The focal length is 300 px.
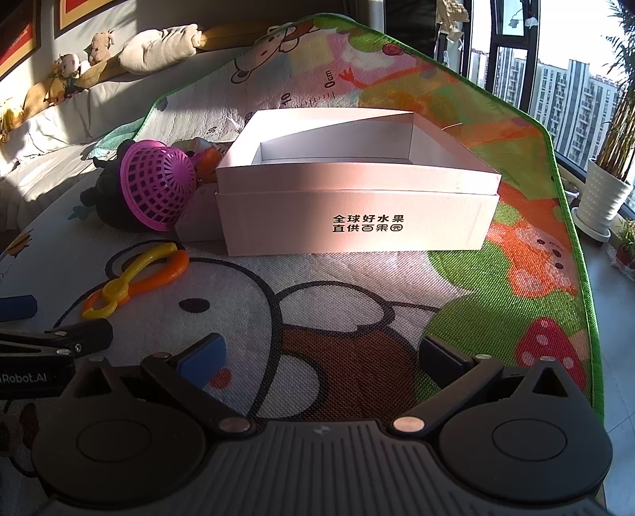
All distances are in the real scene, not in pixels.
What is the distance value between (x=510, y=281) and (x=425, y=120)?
0.206 meters

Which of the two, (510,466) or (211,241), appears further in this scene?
(211,241)

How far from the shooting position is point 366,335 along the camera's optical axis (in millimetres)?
162

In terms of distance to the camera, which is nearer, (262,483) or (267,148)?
(262,483)

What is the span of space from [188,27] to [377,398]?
1.439 meters

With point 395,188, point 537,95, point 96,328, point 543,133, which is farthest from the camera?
point 537,95

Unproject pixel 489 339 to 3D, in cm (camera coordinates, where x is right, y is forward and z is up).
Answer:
(10.3, 15.7, -4.4)

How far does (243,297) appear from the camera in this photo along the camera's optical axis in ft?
0.603

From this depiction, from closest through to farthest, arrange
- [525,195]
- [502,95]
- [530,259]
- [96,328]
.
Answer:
[96,328] < [530,259] < [525,195] < [502,95]

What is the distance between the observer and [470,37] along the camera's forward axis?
241.0 cm

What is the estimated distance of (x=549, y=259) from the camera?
212 millimetres

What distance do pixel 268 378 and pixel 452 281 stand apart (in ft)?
0.457

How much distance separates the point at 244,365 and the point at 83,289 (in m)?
0.160

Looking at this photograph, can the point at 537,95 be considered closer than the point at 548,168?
No

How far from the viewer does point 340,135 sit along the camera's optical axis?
1.109 feet

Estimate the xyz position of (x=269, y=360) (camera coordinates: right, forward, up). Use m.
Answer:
(-0.027, 0.150, -0.049)

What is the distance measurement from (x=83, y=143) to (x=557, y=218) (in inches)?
69.21

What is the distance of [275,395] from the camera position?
0.440ft

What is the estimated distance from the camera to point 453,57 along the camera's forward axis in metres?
2.698

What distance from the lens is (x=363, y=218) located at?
0.195 m

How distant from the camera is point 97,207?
0.698 feet

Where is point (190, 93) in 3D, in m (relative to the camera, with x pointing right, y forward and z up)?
(-0.378, 0.695, 0.505)

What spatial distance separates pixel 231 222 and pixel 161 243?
86 millimetres
